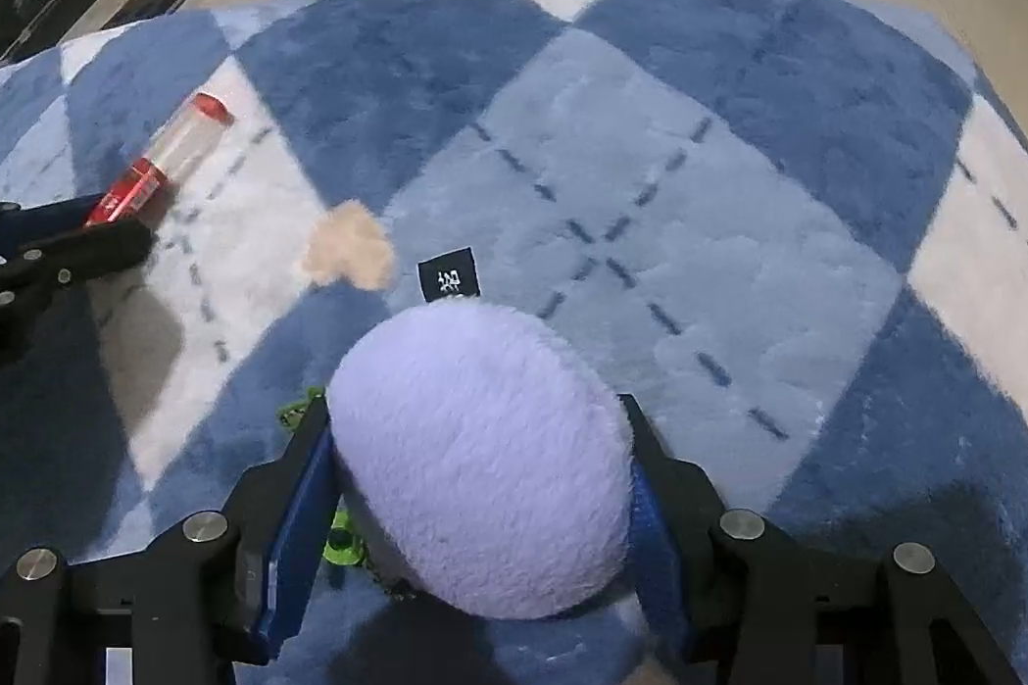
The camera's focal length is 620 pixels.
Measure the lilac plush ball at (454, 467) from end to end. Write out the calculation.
Real span ≈ 4.9 cm
Edges: (348, 494), (627, 424)
Apparent span = √((627 - 348)² + (494 - 424)²) = 288 px
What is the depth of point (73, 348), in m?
0.20
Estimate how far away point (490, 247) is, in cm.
16.3
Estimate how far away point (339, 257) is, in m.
0.18
